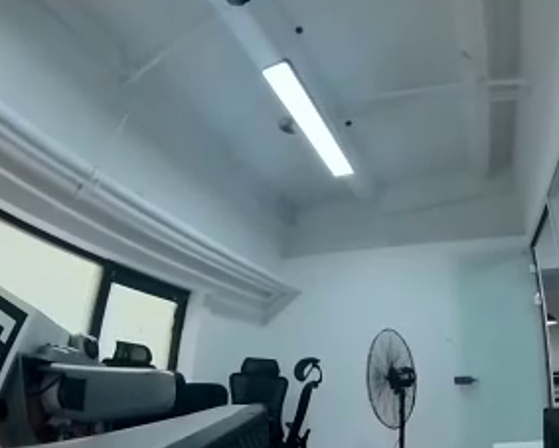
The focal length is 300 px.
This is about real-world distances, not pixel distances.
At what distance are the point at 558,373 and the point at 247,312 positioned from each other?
135.95 inches

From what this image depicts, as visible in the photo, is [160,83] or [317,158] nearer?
[160,83]

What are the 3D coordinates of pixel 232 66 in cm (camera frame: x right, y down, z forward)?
(-47.3, -136.8, 265.4)

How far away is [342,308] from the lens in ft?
10.504

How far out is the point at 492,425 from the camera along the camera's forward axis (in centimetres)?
177.8

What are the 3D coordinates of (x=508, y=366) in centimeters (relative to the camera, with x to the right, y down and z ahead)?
(194.5, 127.2, 191.1)

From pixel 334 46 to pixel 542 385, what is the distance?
3.460m

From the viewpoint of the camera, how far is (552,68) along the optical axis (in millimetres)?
1220

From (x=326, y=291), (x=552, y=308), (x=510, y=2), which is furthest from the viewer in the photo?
(x=326, y=291)

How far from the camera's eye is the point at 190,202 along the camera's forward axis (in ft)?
10.381

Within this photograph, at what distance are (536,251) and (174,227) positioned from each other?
3314mm

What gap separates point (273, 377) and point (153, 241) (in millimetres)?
1612

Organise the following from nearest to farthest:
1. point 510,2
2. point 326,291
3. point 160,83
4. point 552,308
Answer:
point 510,2, point 552,308, point 160,83, point 326,291

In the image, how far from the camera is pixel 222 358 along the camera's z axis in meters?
3.156

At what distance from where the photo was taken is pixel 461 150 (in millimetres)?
2911

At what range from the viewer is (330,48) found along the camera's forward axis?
2342 mm

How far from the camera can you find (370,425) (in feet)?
8.041

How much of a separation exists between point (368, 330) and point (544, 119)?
100.19 inches

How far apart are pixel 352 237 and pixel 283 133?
1.446 m

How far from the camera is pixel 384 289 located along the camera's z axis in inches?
118.74

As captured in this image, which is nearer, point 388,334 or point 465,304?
point 388,334

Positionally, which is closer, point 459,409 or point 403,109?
point 459,409

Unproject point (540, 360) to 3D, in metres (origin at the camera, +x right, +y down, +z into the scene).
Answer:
(2.198, 1.200, 1.755)
